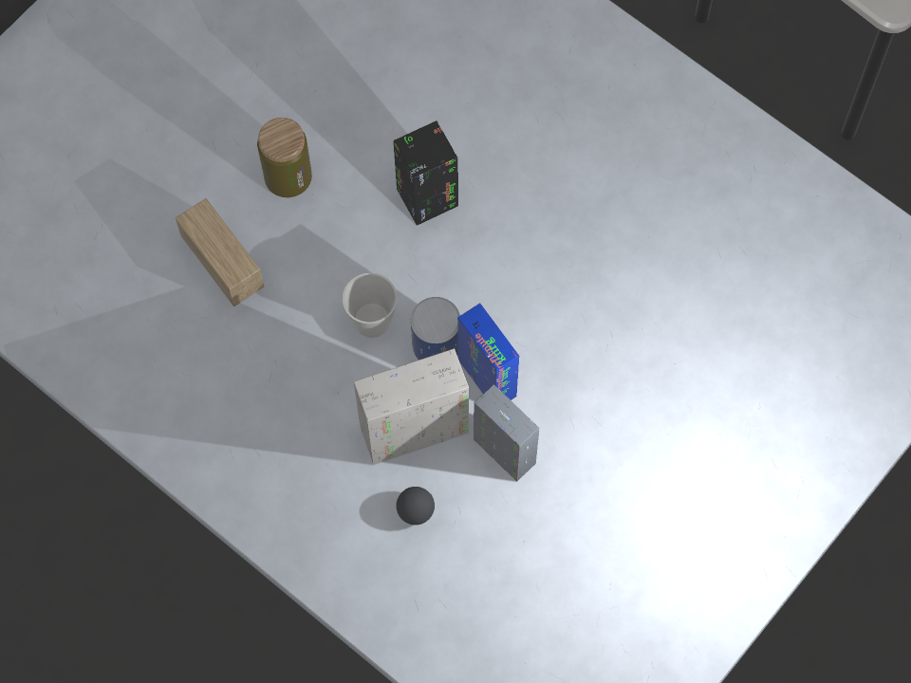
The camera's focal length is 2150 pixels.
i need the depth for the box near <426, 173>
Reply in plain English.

Its depth is about 3.19 m.

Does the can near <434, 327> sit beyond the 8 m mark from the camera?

nope

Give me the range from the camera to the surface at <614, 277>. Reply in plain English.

Looks like 3.32 m.

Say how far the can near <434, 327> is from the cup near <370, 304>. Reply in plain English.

Approximately 0.17 m.

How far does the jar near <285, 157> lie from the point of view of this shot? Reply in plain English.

I'd say 3.24 m.

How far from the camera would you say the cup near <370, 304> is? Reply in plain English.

That's 3.30 m.

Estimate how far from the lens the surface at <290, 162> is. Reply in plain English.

The camera is 3.25 m from the surface at <290, 162>.

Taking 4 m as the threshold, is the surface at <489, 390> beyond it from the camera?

nope

